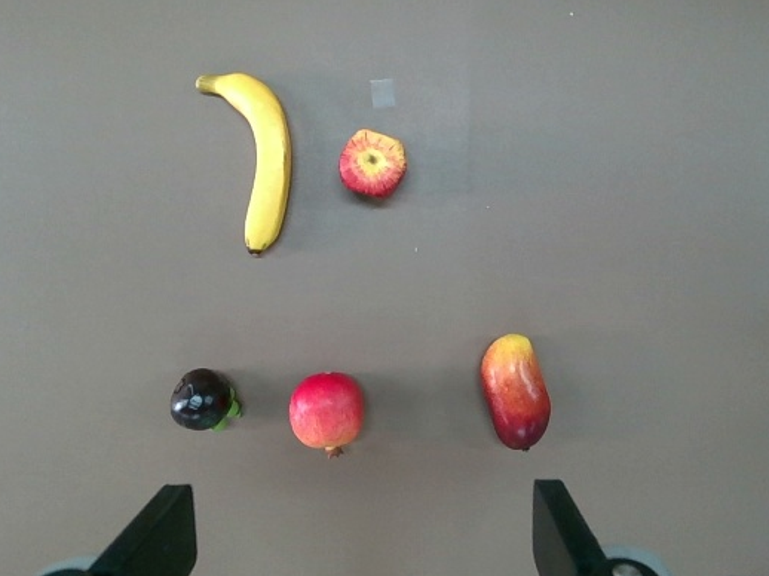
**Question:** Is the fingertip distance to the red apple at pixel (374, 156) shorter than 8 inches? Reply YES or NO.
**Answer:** NO

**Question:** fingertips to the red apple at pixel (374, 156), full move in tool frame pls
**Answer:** left: 0.7 inches; up: 5.7 inches; forward: 15.9 inches

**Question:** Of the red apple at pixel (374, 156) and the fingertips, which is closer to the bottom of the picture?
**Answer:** the fingertips

